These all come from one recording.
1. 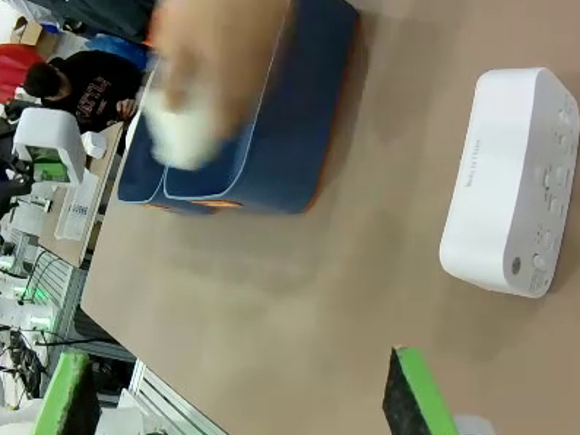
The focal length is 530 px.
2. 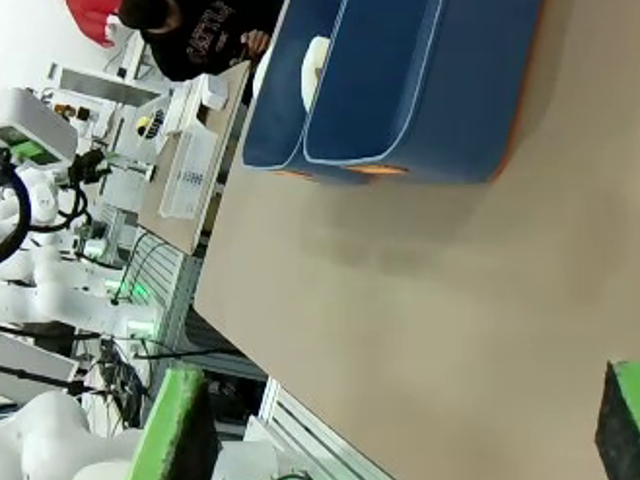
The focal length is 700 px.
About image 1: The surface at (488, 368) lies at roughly 33.4 centimeters from the camera.
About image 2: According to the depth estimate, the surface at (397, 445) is 56.1 centimeters from the camera.
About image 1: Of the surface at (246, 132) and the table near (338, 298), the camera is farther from the surface at (246, 132).
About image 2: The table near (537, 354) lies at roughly 44.4 centimeters from the camera.
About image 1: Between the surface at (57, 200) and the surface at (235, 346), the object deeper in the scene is the surface at (57, 200).
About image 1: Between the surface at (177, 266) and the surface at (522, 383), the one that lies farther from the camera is the surface at (177, 266).
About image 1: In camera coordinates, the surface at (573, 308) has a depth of 29.7 centimeters.
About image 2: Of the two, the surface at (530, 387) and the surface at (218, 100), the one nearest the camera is the surface at (530, 387).
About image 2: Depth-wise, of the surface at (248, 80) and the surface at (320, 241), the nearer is the surface at (320, 241).
